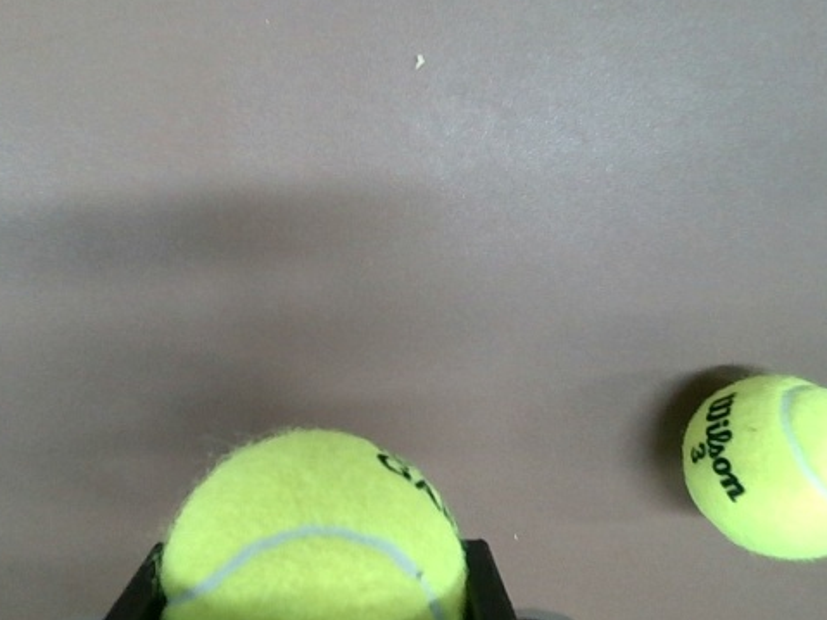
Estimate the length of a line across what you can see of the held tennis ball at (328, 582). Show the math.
Real size ≈ 5.8 cm
Opposite edges: (161, 582), (465, 582)
Size in pixels = 465 - 161 = 304 px
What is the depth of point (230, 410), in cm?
29.0
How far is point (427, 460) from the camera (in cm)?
29.2
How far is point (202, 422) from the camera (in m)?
0.292
